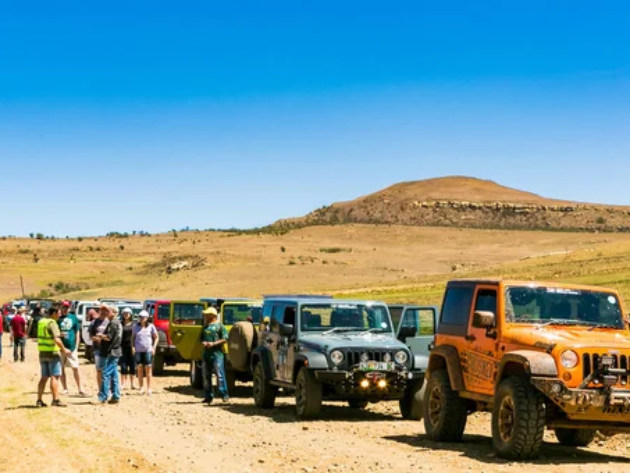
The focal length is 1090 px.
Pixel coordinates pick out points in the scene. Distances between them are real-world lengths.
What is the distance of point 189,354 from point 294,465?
11.0m

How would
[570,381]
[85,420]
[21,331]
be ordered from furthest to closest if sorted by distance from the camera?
[21,331] → [85,420] → [570,381]

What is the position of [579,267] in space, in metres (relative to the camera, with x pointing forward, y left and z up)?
(67.68, -16.43, -1.95)

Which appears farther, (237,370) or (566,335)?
(237,370)

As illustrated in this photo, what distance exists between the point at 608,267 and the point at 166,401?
158ft

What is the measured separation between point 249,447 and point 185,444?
930 millimetres

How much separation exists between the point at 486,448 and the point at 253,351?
21.3 feet

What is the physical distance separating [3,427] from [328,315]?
218 inches

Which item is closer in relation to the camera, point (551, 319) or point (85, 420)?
point (551, 319)

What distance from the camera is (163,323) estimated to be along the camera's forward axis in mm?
27458

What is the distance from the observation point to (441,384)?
564 inches

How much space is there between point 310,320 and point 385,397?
1.90 metres

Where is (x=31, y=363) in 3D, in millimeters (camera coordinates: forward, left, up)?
(31583, 8264, -3707)

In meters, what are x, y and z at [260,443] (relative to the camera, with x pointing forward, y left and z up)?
(14.40, 0.72, -2.74)

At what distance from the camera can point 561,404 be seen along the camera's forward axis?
12.0m

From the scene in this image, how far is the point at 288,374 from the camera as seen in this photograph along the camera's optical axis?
17.9m

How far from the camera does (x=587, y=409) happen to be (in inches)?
472

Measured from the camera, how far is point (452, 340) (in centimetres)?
1441

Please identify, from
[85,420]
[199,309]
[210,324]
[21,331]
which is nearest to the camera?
[85,420]

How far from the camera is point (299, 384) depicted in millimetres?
17280

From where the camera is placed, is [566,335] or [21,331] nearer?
[566,335]

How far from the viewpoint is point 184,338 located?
23512 mm

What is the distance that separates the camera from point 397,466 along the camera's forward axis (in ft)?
40.4
